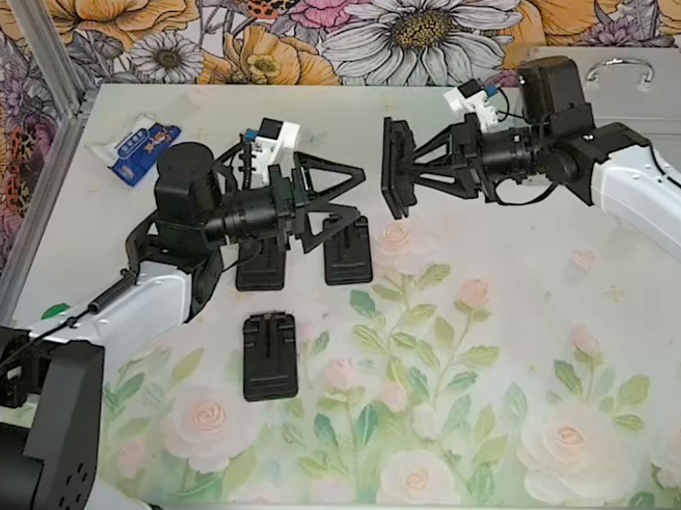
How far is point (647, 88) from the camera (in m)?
1.038
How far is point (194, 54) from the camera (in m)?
1.219
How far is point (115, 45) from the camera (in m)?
1.198
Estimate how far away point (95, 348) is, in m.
0.486
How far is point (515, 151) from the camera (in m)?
0.765
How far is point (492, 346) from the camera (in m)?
0.938
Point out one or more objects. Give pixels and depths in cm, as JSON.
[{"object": "blue white packet", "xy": [136, 159], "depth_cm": 112.3}]
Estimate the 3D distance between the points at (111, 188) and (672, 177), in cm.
84.7
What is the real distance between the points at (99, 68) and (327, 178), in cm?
47.6
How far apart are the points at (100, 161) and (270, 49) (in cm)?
34.0
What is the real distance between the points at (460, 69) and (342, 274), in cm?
45.7
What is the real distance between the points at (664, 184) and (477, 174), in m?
0.216
